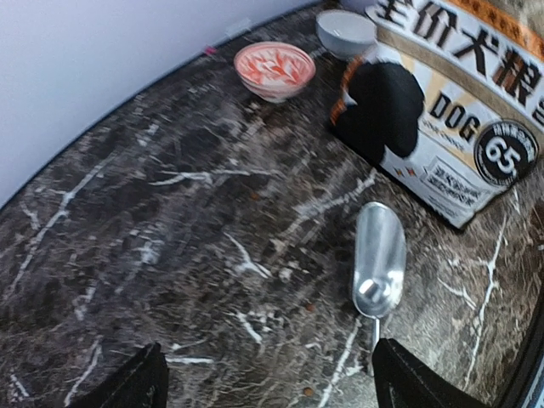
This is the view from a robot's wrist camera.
Question: what is distance between pixel (x=281, y=336) and pixel (x=307, y=341)
Use centimetres. Tell me briefly.
Answer: Close to 2.7 cm.

Question: What depth does the camera see pixel (x=314, y=38) at, in centimetres? Tell me briefly.
Answer: Looks like 52.8 cm.

Question: What distance is pixel (x=307, y=341) from the camera at, in centimetres? Tell me briefly.
Answer: Approximately 28.1 cm.

Question: how far away is pixel (x=235, y=280) from pixel (x=453, y=293)
Use centimetres. Tell me briefly.
Answer: Close to 26.8 cm.

Question: For this image, determine the depth of pixel (x=235, y=280). Use centimetres. Tell me briefly.
Answer: Estimated at 31.0 cm.

Question: From the camera, how far is pixel (x=286, y=218), in centimetres? Answer in a sentence.
Answer: It's 34.5 cm away.

Question: camera to pixel (x=281, y=336) distance pls
Use centimetres. Tell me briefly.
Answer: Roughly 28.4 cm from the viewpoint.

Question: Let me know the depth of pixel (x=453, y=293). Use centimetres. Answer in a sentence.
Answer: The depth is 30.0 cm.

